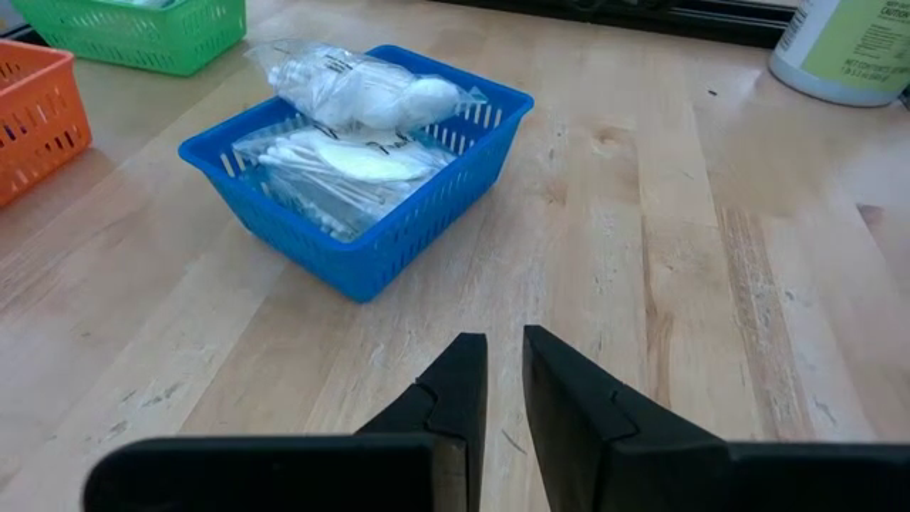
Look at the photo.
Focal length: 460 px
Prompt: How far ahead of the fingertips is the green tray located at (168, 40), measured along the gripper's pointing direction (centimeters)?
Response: Roughly 27.6 cm.

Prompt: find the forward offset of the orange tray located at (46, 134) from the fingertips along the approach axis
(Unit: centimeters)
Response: Roughly 17.7 cm.

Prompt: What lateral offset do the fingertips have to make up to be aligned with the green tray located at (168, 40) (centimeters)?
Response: Left 22.7 cm.

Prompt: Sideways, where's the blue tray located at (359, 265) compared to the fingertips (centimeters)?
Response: Left 5.2 cm.

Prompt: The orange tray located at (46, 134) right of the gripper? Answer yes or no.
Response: No.

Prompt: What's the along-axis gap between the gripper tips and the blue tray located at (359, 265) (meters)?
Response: Roughly 0.082 m.

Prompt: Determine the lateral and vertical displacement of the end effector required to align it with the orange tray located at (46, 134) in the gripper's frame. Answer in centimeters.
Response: Left 25.1 cm, up 3.4 cm.

